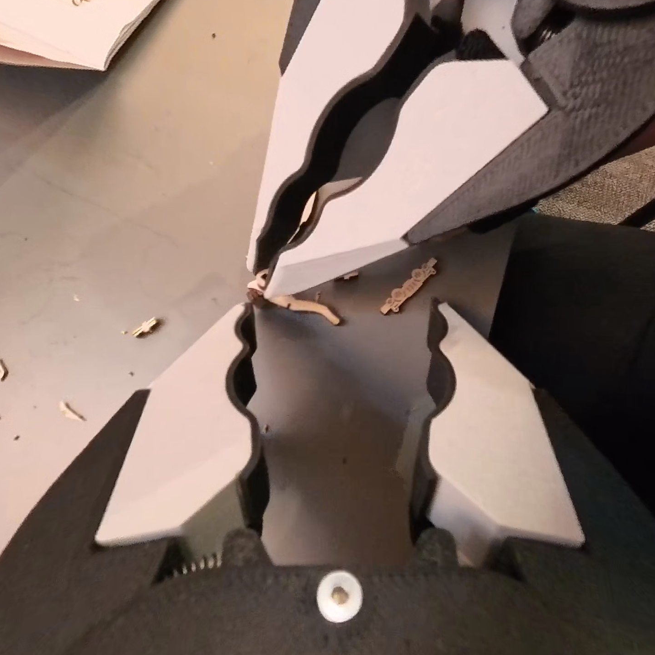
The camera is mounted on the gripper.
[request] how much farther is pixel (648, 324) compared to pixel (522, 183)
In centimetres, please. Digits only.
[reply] 9.3
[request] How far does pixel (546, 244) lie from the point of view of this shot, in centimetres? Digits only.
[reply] 19.9
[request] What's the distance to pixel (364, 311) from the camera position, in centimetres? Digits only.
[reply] 15.6
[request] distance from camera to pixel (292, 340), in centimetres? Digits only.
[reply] 15.6
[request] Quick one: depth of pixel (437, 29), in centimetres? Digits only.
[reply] 10.0
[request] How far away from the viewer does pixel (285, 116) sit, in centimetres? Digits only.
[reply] 11.1
